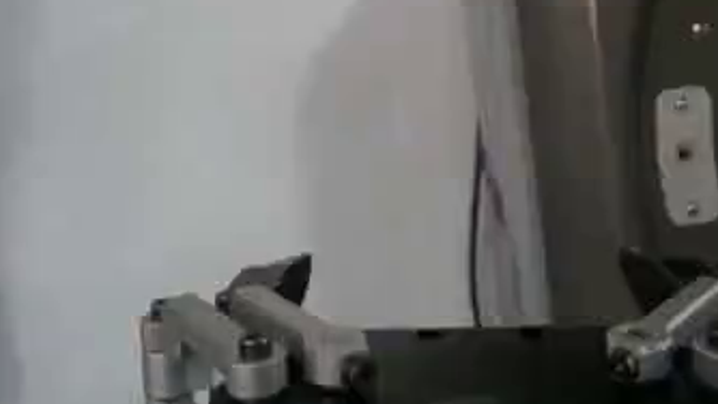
* **the small metal latch plate at pixel (x=688, y=179) est. width (cm):** 3.5
* **camera range to the small metal latch plate at pixel (x=688, y=179) (cm):** 43.6
* **the small metal latch plate at pixel (x=688, y=179) major axis length (cm):** 8.3
